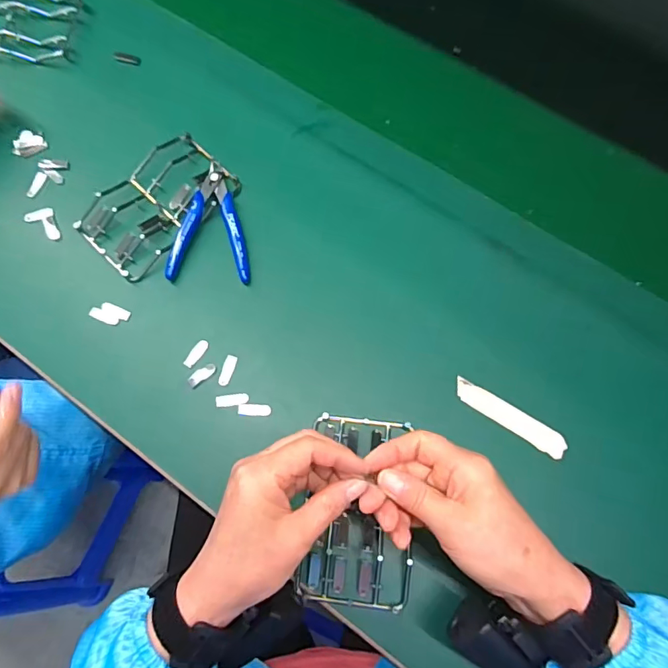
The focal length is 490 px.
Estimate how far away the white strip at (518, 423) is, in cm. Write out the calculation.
Edge pixels: (456, 386), (566, 452)
Actual size ≈ 11.0 cm
Size in the image = sqrt((566 - 456)^2 + (452 - 386)^2) = 128 px
Distance from the camera = focal length * actual size / size in the image = 490 * 11.0 / 128 = 42.1 cm
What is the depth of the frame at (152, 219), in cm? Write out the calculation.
Edge pixels: (74, 225), (240, 225)
Actual size ≈ 16.1 cm
Size in the image = 240 - 74 = 166 px
Distance from the camera = focal length * actual size / size in the image = 490 * 16.1 / 166 = 47.5 cm
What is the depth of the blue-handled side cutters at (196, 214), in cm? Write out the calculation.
Edge pixels: (211, 163), (247, 285)
Actual size ≈ 12.2 cm
Size in the image = sqrt((247 - 211)^2 + (285 - 163)^2) = 127 px
Distance from the camera = focal length * actual size / size in the image = 490 * 12.2 / 127 = 47.1 cm
